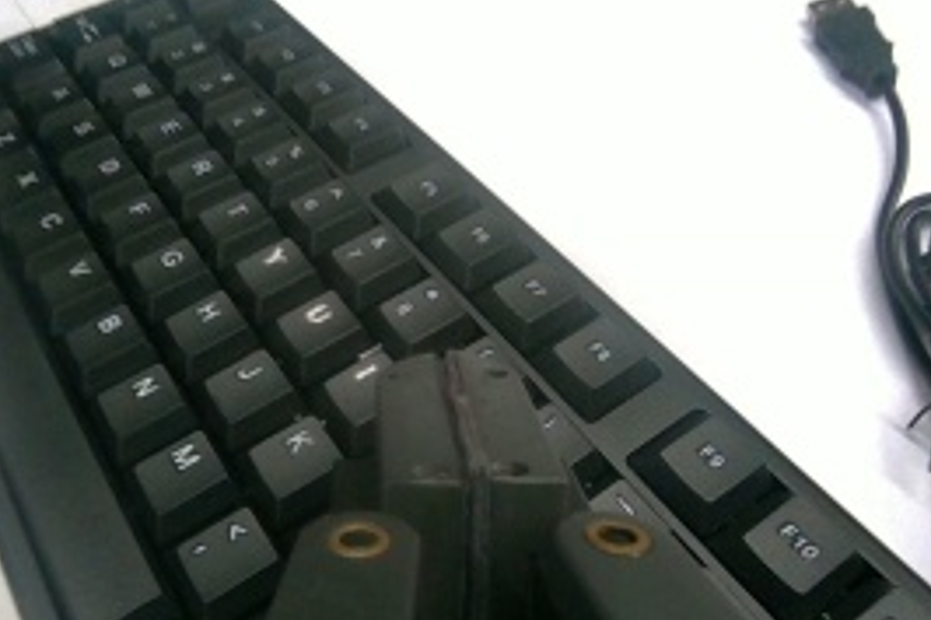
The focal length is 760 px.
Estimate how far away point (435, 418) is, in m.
0.089
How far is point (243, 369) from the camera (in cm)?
14.9
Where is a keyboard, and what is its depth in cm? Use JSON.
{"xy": [190, 236], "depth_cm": 17.8}
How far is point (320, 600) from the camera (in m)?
0.063
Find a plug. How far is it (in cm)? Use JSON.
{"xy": [852, 43], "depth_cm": 22.7}
